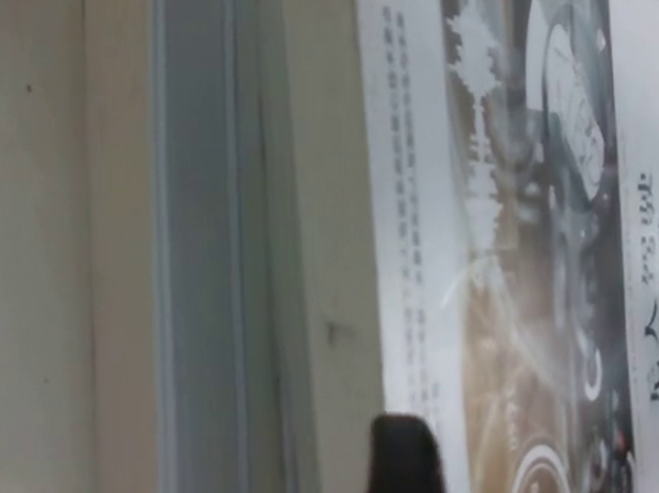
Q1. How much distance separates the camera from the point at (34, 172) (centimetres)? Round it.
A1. 22 centimetres

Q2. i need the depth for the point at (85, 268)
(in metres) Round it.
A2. 0.22 metres

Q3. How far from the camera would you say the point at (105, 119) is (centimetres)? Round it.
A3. 22 centimetres

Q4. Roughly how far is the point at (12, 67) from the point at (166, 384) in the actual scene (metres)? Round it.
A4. 0.09 metres

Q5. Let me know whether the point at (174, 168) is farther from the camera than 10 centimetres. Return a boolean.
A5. True

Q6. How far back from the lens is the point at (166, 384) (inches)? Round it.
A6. 7 inches

